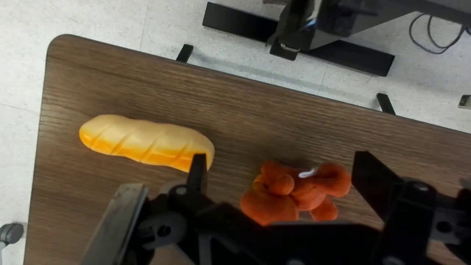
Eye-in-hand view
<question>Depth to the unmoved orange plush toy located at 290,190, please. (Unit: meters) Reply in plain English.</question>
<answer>The range from the camera to the unmoved orange plush toy located at 290,190 is 0.171m.</answer>
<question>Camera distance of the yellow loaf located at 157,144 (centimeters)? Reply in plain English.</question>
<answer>Looking through the camera, the yellow loaf located at 157,144 is about 19.7cm away.</answer>
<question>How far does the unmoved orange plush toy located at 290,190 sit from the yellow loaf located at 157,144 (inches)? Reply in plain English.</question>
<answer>The direct distance between the yellow loaf located at 157,144 and the unmoved orange plush toy located at 290,190 works out to 3.9in.</answer>
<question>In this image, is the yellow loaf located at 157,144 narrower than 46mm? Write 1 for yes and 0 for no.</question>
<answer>1</answer>
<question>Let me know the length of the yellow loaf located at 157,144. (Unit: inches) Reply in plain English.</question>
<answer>The longest measurement of the yellow loaf located at 157,144 is around 3.9in.</answer>
